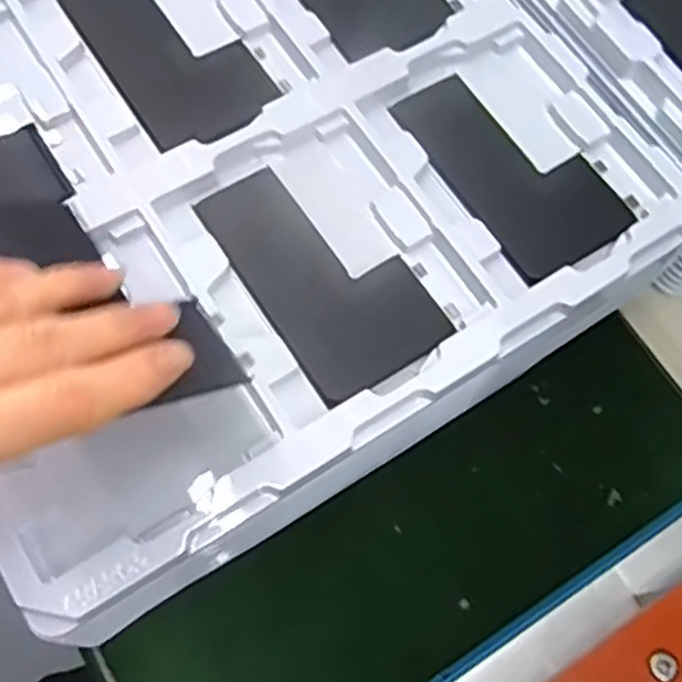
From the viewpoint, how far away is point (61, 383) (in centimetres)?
22.8

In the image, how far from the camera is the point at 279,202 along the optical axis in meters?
0.34

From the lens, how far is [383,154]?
35.2 cm

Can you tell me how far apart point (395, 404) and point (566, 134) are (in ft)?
0.52

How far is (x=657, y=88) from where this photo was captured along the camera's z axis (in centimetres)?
36.5

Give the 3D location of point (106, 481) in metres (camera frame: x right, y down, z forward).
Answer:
(-0.086, 0.051, 0.297)

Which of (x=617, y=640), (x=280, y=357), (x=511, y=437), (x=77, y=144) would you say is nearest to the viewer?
(x=617, y=640)

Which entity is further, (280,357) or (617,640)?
(280,357)

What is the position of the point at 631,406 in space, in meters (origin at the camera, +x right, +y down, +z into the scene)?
(0.144, 0.032, 0.398)

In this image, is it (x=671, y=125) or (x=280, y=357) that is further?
(x=671, y=125)

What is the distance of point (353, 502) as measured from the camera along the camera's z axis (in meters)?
0.37

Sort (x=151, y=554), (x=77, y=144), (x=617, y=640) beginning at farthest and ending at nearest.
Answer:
(x=77, y=144)
(x=151, y=554)
(x=617, y=640)

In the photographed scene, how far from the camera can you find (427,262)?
1.117 feet

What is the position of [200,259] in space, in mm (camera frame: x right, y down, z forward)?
(-58, -34, 333)

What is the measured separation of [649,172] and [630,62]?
0.176 ft

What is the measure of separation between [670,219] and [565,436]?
4.44 inches

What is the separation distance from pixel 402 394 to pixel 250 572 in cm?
11.2

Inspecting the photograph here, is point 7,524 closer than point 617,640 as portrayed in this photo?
No

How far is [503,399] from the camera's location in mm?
393

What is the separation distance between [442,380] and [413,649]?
121 mm

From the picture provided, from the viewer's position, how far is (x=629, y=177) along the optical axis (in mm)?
363

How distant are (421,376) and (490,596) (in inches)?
4.51

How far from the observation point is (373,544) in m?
0.36
